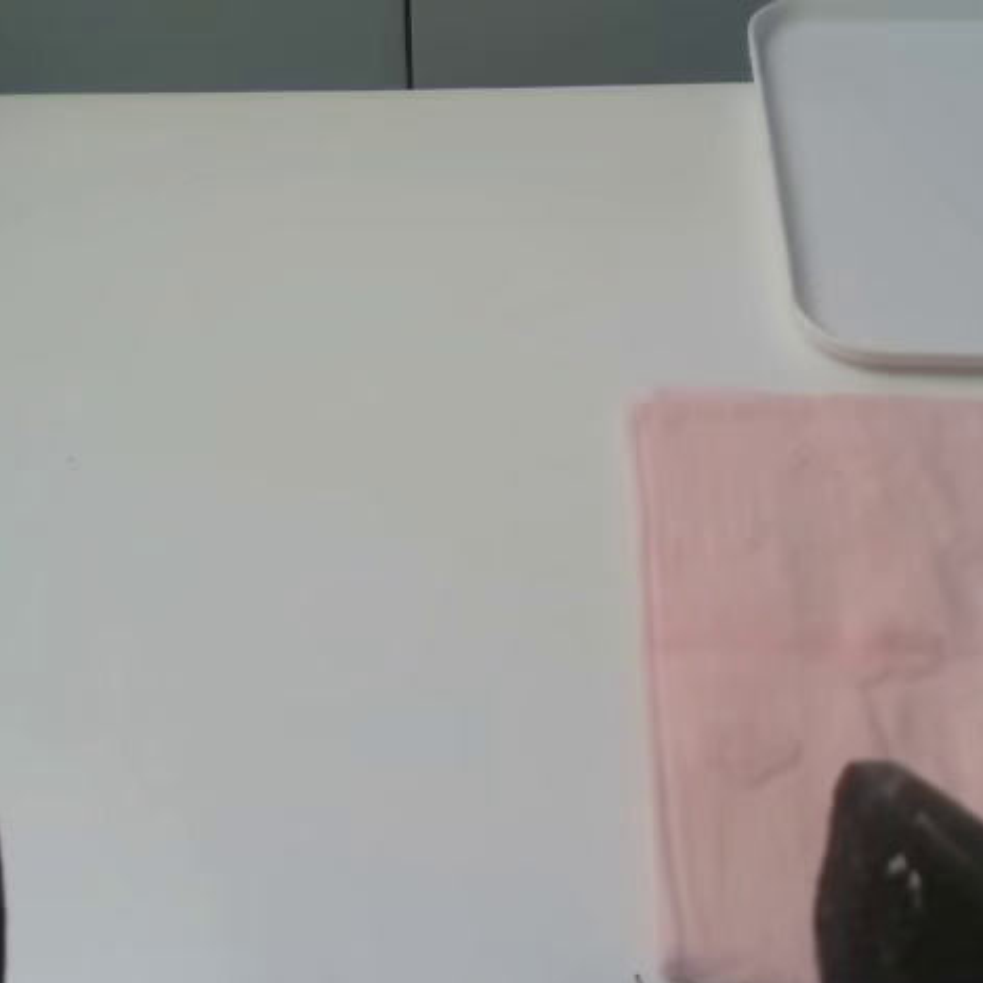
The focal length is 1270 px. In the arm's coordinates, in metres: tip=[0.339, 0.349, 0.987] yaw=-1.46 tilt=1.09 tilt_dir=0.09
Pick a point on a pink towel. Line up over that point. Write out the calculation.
Pink towel: pixel (834, 650)
Spot straight below the gripper: below the image
Offset right in the image ≈ 0.172 m
Offset up in the image ≈ 0.189 m
Image right, in the arm's axes = (cos(yaw), sin(yaw)) = (cos(-1.46), sin(-1.46)) = (0.111, -0.994)
Image up, in the arm's axes = (-sin(yaw), cos(yaw)) = (0.994, 0.111)
Move = offset right × image right + offset up × image up = 0.172 × (0.111, -0.994) + 0.189 × (0.994, 0.111) = (0.207, -0.150) m
Goal = tip + move = (0.339, 0.349) + (0.207, -0.150) = (0.546, 0.199) m
Length of the move = √(0.207² + (-0.150)²) = 0.256 m
Lined up already (within 0.02 m)? 0.256 ≥ 0.02, so no
